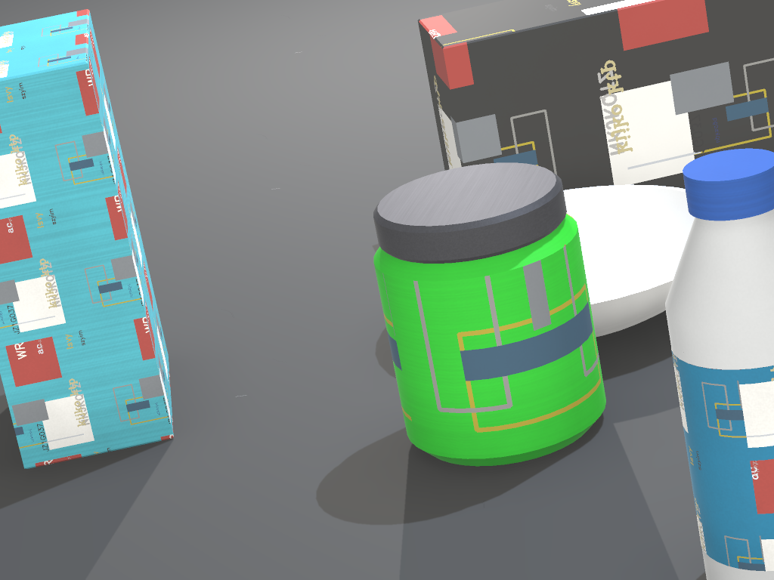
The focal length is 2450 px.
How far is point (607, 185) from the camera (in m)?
1.151
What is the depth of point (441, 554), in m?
0.868
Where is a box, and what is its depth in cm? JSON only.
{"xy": [72, 257], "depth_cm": 98.4}
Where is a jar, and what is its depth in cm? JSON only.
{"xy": [487, 313], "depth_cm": 90.3}
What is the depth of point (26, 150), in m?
0.967
